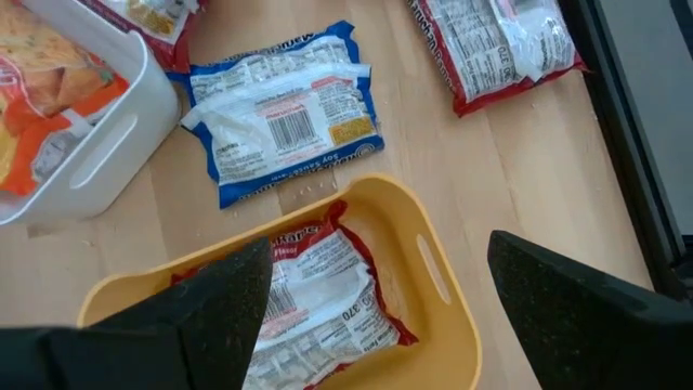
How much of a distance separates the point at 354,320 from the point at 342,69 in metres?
0.18

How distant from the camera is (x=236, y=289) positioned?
0.08 m

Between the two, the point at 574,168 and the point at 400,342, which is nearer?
the point at 400,342

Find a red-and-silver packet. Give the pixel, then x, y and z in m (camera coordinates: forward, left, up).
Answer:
[315,303], at (0.229, 0.019, -0.071)

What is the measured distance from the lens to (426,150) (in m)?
0.30

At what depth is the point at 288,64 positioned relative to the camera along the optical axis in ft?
0.87

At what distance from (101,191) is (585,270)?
279 millimetres

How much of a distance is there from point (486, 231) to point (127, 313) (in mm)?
277

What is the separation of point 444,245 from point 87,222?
0.28 metres

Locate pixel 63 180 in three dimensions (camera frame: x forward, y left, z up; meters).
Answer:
(0.203, 0.164, 0.008)

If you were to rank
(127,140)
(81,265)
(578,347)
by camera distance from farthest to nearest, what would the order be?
(81,265)
(127,140)
(578,347)

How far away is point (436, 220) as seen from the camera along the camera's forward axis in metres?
0.29

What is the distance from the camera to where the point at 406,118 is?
0.983 ft

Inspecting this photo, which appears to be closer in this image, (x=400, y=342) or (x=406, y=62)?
(x=400, y=342)

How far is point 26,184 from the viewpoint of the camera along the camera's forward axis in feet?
0.76

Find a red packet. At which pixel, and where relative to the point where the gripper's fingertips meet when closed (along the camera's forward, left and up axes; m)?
[498,44], offset (0.163, -0.109, 0.134)

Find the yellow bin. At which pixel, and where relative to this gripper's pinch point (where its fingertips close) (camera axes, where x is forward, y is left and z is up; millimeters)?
(433, 272), offset (118, -46, -32)

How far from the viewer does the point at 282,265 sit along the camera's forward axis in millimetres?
231

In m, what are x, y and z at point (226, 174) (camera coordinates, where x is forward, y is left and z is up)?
(0.255, 0.085, 0.014)

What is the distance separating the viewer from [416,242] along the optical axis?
23.5 centimetres
